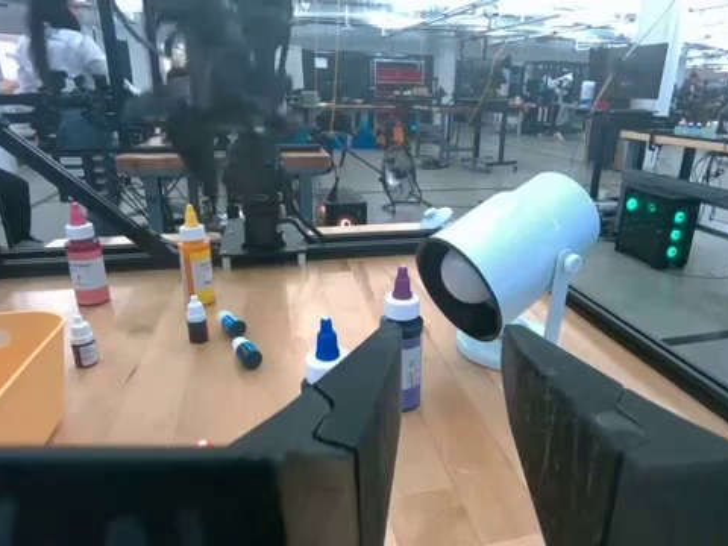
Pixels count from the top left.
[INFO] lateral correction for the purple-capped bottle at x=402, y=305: left
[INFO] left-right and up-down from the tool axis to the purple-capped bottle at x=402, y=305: 1 in left and 4 in down
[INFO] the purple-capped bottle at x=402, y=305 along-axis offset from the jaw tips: 10 in
